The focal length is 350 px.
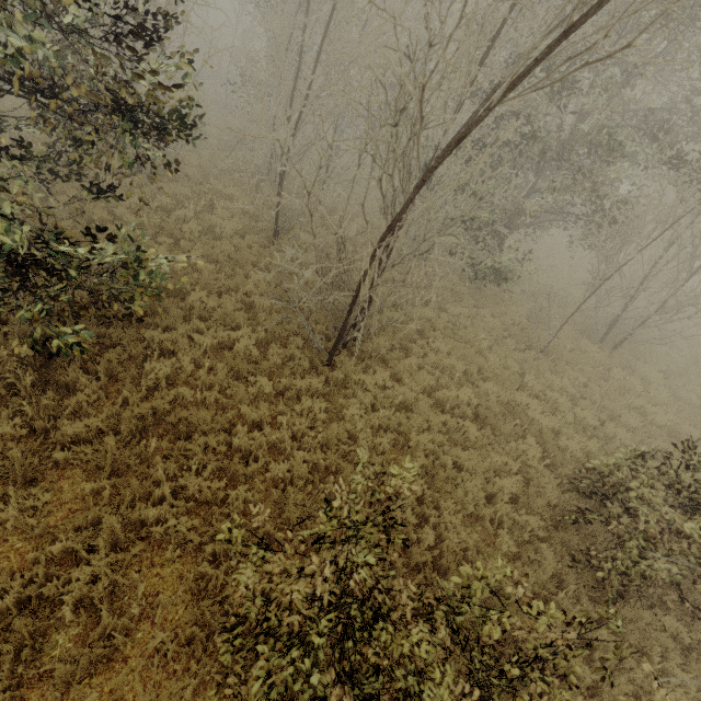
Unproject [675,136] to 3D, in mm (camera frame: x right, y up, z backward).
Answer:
(10308, 6797, -11125)

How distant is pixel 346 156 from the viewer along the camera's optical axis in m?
26.1

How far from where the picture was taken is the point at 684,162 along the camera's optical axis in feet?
27.8

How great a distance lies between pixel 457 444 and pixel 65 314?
740 centimetres

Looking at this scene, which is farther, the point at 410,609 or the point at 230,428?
the point at 230,428

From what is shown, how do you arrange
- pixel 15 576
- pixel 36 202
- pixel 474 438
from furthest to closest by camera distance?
1. pixel 474 438
2. pixel 36 202
3. pixel 15 576

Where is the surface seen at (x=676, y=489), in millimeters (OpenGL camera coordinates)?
(5240, -2228, -5637)

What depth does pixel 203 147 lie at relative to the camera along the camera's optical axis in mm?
16641

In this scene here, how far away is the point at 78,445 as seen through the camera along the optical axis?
498 centimetres

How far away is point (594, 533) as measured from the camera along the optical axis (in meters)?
6.59

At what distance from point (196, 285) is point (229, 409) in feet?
12.7

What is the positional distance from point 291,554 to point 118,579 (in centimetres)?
303

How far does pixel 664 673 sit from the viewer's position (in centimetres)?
530

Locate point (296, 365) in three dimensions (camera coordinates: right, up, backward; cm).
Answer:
(-118, -32, -760)

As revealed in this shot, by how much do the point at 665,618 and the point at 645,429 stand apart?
5.75 metres

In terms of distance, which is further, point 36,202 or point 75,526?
point 36,202

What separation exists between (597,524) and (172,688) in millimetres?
6974

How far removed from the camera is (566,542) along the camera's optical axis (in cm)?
630

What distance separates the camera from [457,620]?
2141 mm

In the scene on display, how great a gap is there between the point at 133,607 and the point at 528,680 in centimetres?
406

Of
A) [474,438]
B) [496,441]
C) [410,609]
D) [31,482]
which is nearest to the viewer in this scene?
[410,609]

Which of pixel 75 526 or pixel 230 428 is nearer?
pixel 75 526

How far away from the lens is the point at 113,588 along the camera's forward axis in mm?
4070
